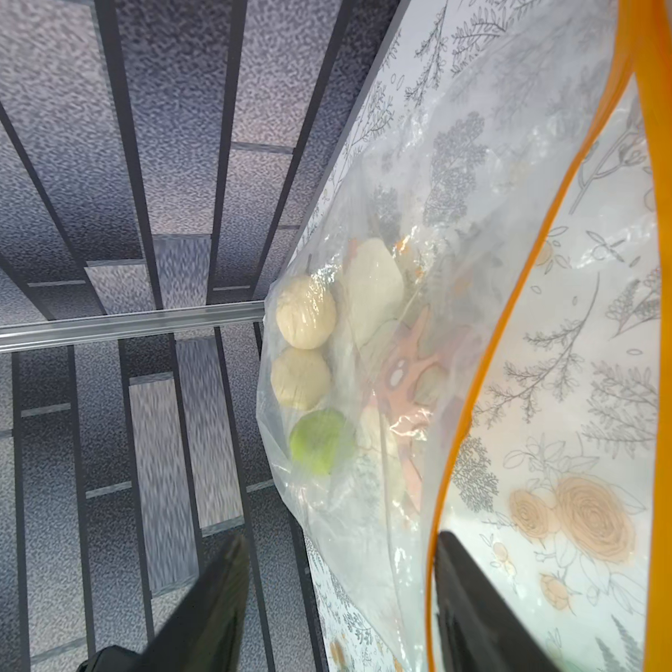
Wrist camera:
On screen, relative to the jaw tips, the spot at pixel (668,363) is higher.
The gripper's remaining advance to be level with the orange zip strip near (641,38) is 121 millimeters.
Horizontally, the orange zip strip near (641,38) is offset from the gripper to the right.
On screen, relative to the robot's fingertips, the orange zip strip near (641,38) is higher.
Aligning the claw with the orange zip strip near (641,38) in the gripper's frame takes 120 millimeters right and 121 millimeters up.
